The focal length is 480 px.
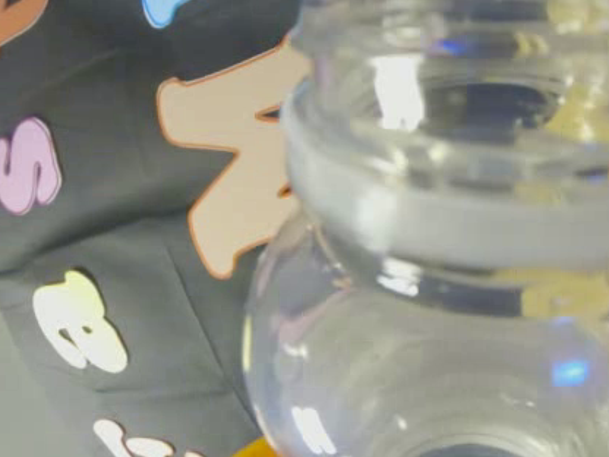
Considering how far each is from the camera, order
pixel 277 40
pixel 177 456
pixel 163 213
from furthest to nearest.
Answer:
pixel 177 456
pixel 163 213
pixel 277 40

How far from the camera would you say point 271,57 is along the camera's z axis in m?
0.729

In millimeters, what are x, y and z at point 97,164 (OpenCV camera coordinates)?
(-414, -128, 865)

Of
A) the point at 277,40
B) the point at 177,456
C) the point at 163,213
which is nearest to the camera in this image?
the point at 277,40

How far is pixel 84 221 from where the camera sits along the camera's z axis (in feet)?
2.924

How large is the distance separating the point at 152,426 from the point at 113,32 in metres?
0.913

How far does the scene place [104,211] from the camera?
871 mm

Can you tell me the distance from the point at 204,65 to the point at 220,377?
625 mm

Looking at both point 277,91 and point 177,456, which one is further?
point 177,456

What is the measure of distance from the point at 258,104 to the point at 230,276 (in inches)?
12.63

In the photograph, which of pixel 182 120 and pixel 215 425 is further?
pixel 215 425

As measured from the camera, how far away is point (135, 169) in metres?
0.837

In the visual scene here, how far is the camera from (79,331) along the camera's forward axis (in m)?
0.952

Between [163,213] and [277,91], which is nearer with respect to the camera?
[277,91]

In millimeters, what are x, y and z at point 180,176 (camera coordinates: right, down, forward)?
(-219, -96, 809)

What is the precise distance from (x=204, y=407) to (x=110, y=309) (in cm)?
28.2

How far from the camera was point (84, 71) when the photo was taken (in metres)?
0.864

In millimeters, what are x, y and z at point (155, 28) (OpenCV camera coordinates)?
(-308, -401, 797)

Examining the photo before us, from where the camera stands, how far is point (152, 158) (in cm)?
82.2

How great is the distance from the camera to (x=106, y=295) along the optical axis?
2.972ft

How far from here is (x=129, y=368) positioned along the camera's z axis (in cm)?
93.2

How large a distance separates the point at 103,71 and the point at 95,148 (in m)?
0.169

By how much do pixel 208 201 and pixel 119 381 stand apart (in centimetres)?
52.1
